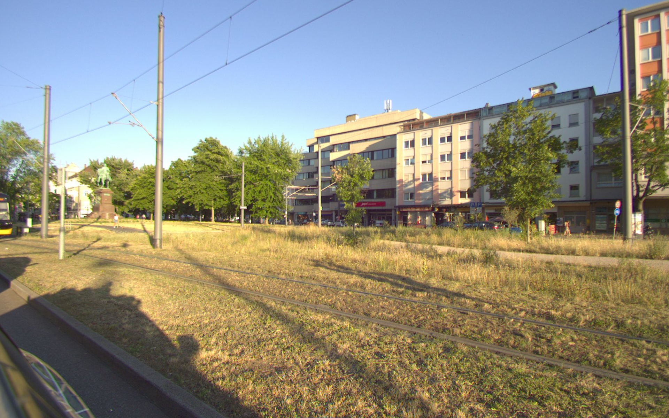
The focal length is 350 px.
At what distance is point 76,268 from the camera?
9898mm

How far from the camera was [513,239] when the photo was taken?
18.7m

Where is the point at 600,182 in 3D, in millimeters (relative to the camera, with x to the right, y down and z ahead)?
(33201, -3087, 42521)

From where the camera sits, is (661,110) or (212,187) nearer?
(661,110)

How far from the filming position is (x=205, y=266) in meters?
11.3

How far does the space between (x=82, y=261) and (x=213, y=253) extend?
4.73 meters

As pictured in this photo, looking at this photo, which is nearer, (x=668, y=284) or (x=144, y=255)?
(x=668, y=284)

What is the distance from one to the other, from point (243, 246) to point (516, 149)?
34537 mm

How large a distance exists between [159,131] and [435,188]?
46.9 metres

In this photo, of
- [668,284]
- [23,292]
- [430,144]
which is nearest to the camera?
[23,292]

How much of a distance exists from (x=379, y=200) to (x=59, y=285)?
64.7m

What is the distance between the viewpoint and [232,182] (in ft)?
225

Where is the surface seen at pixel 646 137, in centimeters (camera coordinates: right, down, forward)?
(2984, -640, 3270)

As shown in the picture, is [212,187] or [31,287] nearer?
[31,287]

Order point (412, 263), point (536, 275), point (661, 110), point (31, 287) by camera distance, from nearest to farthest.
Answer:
point (31, 287) → point (536, 275) → point (412, 263) → point (661, 110)

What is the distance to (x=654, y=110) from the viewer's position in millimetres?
34691

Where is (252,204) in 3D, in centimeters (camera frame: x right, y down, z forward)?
(-1349, -51, 6125)

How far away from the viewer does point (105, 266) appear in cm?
1052

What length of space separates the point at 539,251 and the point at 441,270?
25.8ft

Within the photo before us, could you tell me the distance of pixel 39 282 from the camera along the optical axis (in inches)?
294

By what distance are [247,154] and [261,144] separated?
3045mm

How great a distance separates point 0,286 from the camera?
7.61 metres

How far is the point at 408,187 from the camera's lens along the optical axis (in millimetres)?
59795
